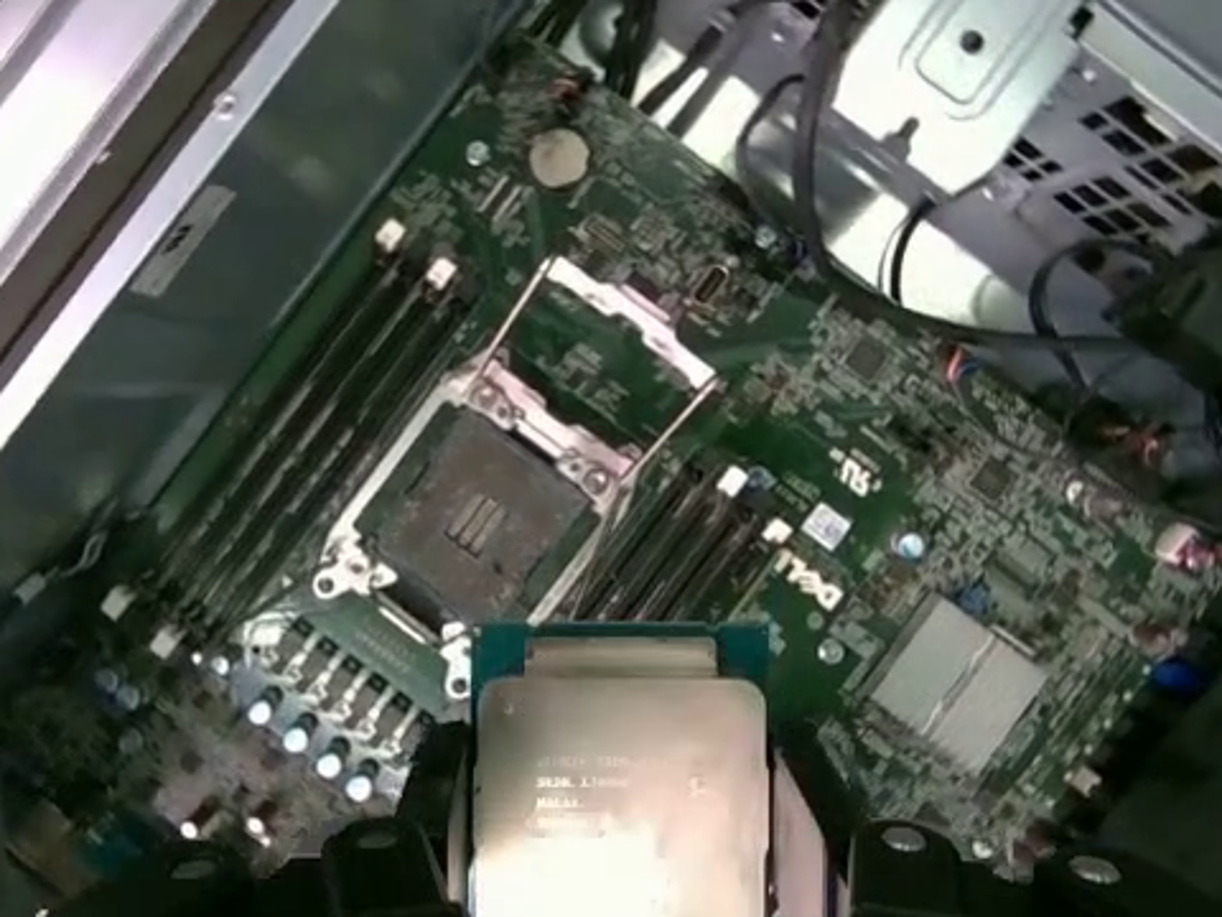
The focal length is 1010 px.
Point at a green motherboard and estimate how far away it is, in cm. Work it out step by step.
Location: (568, 393)
Edge pixels: (282, 325), (1004, 852)
Size in pixels = √((1004 - 282)² + (852 - 325)²) = 894 px
Real size ≈ 30.0 cm
Distance from the camera = focal length · real size / size in pixels = 1010 · 30.0 / 894 = 33.9 cm
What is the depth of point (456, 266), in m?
0.334
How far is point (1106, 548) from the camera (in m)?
0.339
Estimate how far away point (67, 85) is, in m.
0.363
